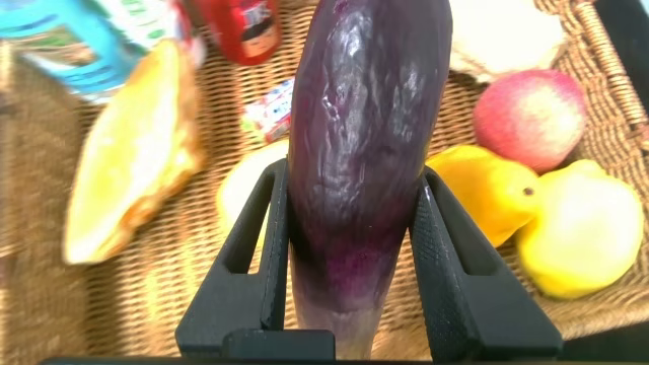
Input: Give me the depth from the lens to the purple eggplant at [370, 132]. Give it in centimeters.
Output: 8 centimetres
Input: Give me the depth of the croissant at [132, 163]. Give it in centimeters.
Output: 21 centimetres
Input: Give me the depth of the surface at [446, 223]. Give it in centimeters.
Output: 9 centimetres
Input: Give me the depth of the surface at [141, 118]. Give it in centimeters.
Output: 21 centimetres
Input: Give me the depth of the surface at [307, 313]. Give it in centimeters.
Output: 12 centimetres
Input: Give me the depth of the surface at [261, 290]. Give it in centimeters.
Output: 7 centimetres
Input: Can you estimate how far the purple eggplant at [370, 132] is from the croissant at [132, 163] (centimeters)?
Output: 18 centimetres
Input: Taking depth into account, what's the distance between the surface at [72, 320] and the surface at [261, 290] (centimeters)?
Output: 22 centimetres
